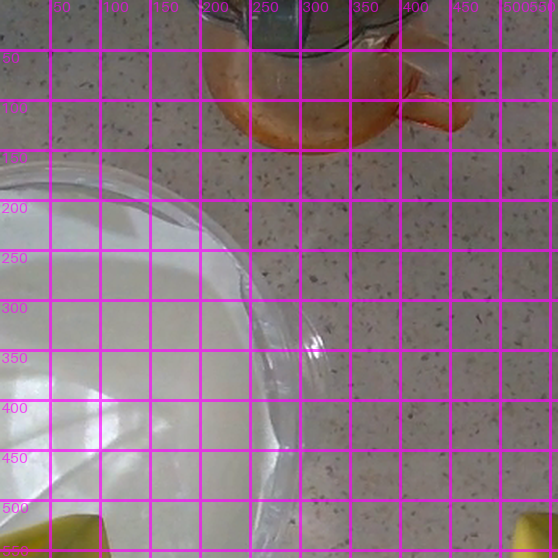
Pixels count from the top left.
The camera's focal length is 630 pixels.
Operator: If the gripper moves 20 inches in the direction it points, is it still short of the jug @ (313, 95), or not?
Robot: Nope
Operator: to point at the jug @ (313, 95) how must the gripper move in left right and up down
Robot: 0.2 inches right, then 1.2 inches up
